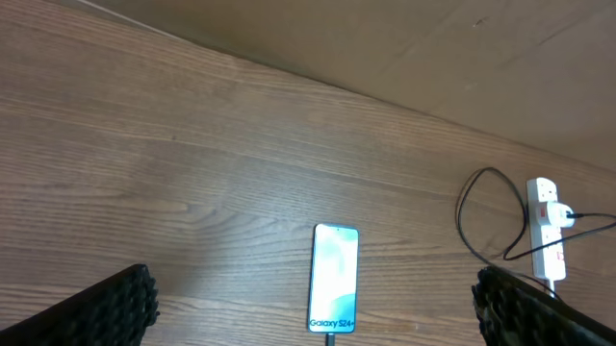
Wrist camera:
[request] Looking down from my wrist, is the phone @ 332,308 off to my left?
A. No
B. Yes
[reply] A. No
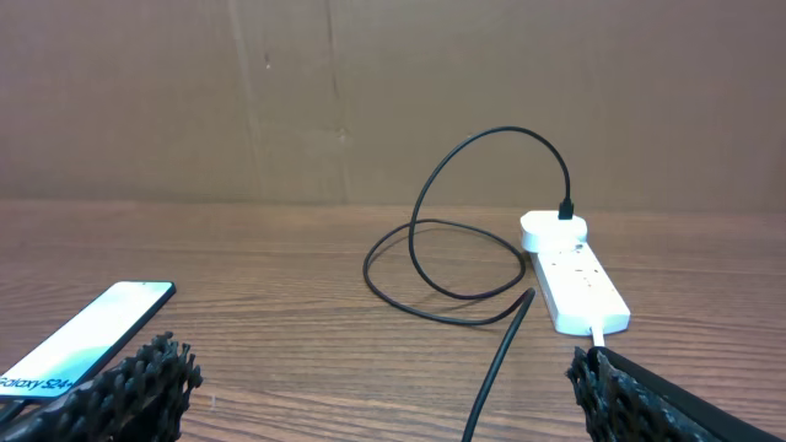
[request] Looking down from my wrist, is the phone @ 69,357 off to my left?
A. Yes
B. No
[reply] A. Yes
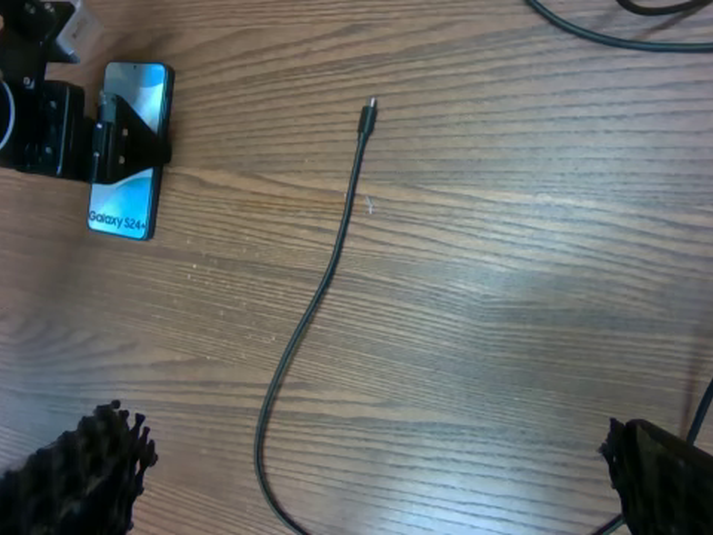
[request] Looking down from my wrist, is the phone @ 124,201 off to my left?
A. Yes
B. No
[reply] A. Yes
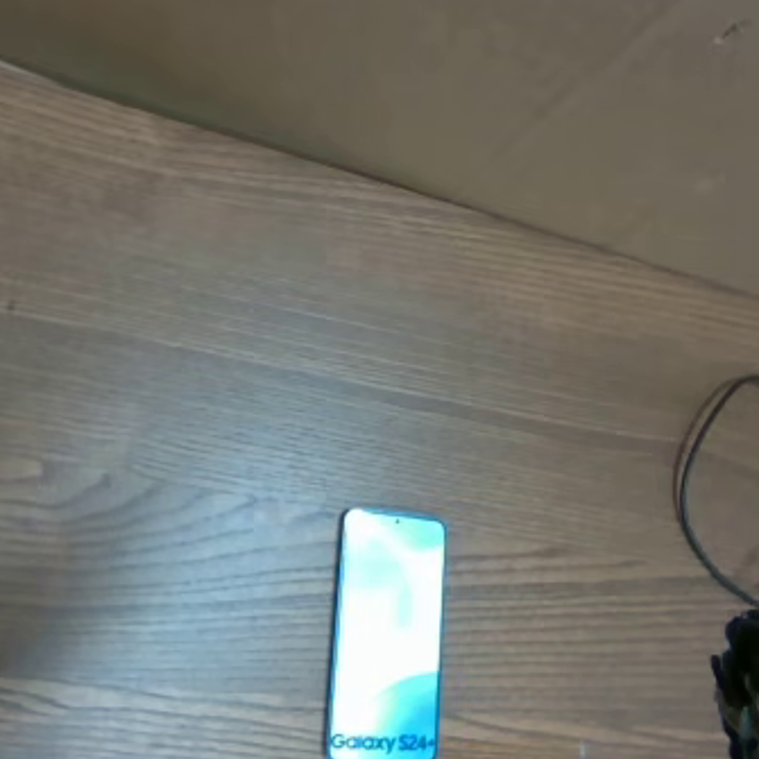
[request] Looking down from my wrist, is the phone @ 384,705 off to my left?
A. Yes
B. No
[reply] B. No
